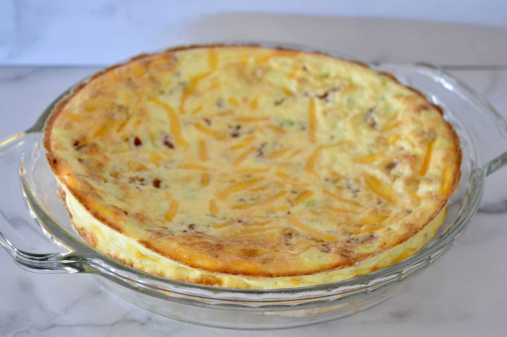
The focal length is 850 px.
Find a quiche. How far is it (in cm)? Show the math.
Location: (251, 166)
Edges: (47, 154), (457, 176)
Apparent size = sqrt((457 - 47)**2 + (176 - 154)**2) = 411 px
Physical size ~ 23.0 cm
Depth = focal length * physical size / apparent size = 850 * 23.0 / 411 = 47.6 cm
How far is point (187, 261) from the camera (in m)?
0.400
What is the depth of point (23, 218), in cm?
42.9
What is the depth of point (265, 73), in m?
0.545
